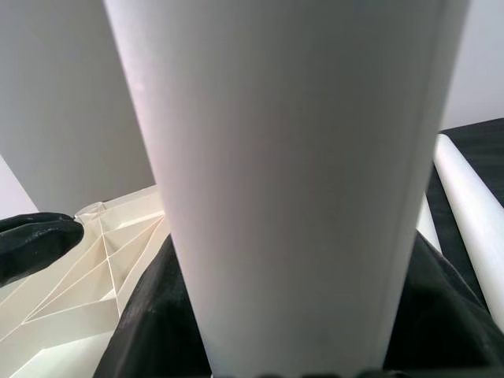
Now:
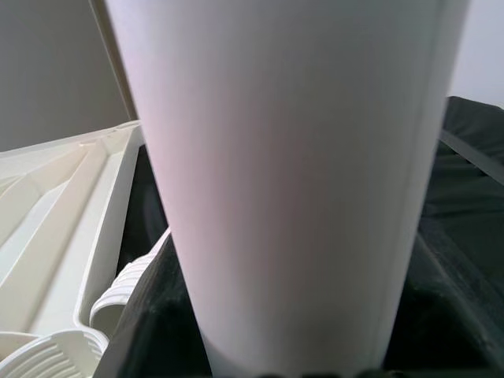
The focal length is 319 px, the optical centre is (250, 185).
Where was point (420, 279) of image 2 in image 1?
on the gripper
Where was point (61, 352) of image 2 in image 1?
out of view
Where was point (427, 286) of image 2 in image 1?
on the gripper
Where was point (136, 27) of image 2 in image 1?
on the gripper
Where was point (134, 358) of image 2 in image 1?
on the gripper
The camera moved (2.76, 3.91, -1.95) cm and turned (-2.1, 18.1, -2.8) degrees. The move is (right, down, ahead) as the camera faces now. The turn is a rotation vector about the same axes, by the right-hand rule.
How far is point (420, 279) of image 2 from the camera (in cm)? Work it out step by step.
Same point in image 1: it moves with the camera, so can't triangulate
Depth by eye ≈ 6.2 cm
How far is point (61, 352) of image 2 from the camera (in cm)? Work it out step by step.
Same point in image 1: out of view, so can't triangulate
Depth by eye ≈ 15.0 cm
